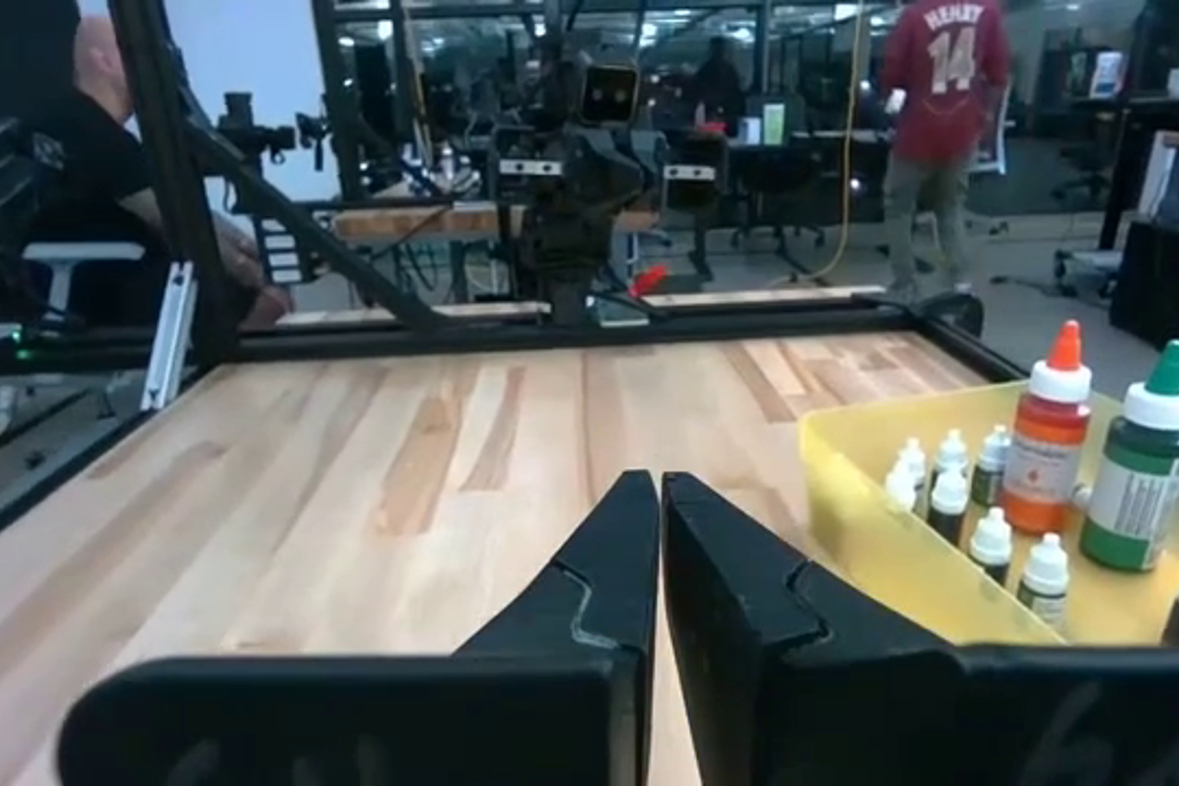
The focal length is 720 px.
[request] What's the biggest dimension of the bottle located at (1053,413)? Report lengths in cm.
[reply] 11.7
